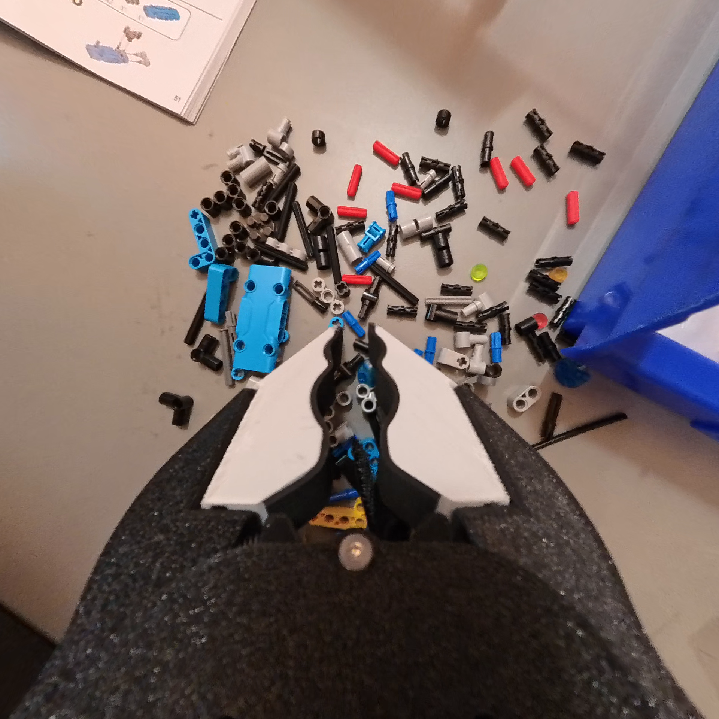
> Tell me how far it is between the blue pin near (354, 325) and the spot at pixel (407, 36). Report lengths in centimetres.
15.7 cm
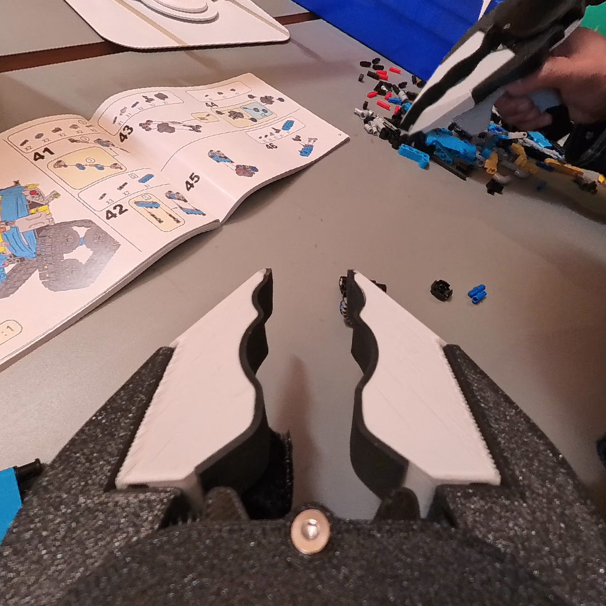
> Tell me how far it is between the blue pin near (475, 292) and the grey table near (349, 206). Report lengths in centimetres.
11.9 cm
